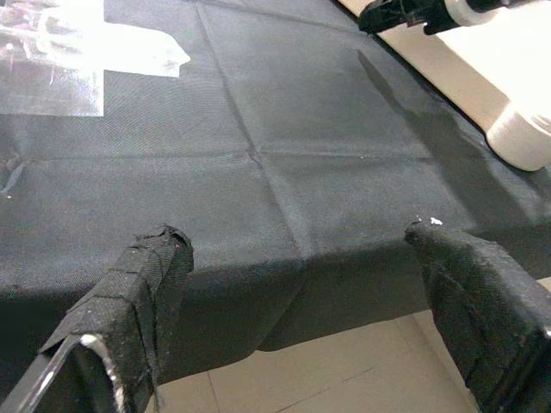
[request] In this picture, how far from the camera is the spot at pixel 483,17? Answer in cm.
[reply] 28.6 cm
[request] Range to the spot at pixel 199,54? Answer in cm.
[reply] 26.2 cm
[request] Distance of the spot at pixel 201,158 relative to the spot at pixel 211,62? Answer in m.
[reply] 0.099 m
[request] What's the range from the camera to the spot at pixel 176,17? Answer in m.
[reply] 0.279 m
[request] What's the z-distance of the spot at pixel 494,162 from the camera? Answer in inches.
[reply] 12.3 in
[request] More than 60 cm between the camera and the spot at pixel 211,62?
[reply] no
